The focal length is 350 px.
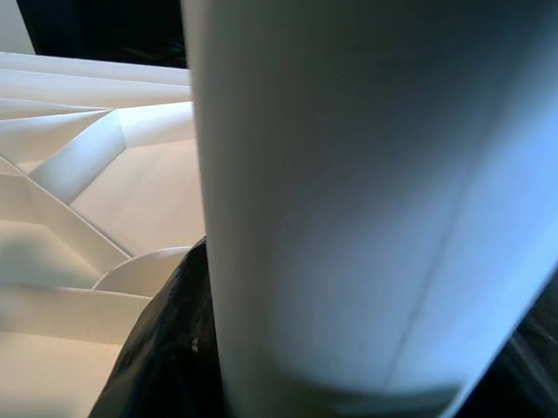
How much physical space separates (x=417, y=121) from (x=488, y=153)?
0.034ft

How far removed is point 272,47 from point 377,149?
17 millimetres

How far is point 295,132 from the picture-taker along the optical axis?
1.67 inches

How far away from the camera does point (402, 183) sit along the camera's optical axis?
0.04 meters

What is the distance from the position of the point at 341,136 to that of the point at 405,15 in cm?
1.4

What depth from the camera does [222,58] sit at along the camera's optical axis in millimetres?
43

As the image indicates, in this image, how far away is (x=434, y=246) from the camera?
0.05 metres

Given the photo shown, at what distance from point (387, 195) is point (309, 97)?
16mm

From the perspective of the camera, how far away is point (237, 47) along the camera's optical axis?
41 mm

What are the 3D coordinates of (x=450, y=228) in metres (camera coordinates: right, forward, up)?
(0.023, 0.046, -0.003)

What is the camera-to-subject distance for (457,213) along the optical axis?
0.05m

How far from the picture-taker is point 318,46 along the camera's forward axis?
0.04m

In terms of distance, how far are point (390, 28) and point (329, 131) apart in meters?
0.01

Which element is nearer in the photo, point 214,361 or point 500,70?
point 500,70

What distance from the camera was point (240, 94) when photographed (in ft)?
0.14

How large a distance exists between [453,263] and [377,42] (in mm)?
32

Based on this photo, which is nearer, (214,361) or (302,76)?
(302,76)

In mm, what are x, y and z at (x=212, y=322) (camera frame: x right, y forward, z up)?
(-12, 61, -21)

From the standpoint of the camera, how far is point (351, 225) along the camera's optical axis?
4.7 cm

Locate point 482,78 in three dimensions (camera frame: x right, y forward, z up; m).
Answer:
(0.023, 0.038, 0.014)
